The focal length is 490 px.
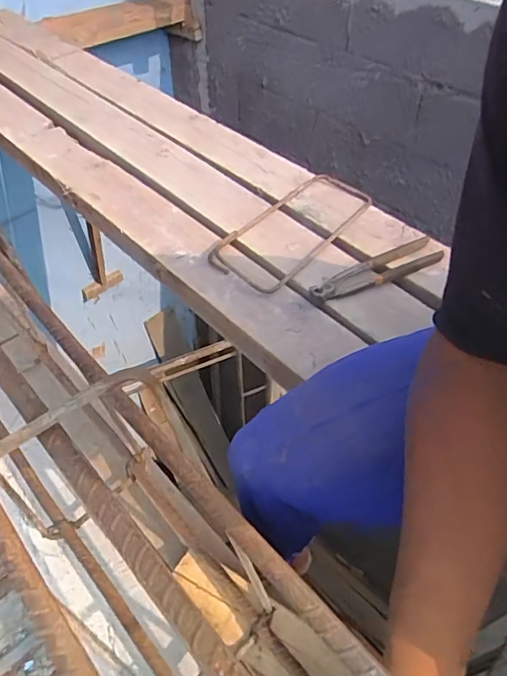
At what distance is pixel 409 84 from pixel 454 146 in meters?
0.214

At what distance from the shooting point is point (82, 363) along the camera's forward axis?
0.307 meters

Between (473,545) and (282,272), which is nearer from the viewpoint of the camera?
(473,545)

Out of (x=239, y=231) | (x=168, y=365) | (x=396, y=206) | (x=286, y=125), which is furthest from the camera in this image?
(x=168, y=365)

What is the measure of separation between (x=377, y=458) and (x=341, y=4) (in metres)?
1.432

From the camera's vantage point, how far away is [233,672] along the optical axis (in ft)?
0.608

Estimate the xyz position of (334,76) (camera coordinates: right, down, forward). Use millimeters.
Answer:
(249, -801, 1507)

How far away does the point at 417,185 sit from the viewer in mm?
1512

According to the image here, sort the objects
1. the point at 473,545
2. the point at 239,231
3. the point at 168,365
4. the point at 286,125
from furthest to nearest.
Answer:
the point at 168,365
the point at 286,125
the point at 239,231
the point at 473,545

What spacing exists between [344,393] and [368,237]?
375 mm

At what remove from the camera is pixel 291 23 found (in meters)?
1.512

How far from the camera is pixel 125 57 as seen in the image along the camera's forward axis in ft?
5.971

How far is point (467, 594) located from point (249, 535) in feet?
0.604

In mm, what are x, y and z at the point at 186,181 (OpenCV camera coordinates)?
(-120, -282, 888)

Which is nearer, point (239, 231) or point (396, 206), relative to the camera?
point (239, 231)

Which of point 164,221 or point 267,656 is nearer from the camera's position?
point 267,656

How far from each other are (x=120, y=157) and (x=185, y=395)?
2057mm

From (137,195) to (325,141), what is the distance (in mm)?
999

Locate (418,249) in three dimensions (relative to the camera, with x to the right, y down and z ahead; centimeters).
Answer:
(25.3, -13.6, 75.4)

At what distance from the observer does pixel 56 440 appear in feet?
0.823

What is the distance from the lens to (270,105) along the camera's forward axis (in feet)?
5.787

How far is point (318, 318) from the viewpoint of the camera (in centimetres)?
69.0

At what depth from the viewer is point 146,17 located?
1.697m
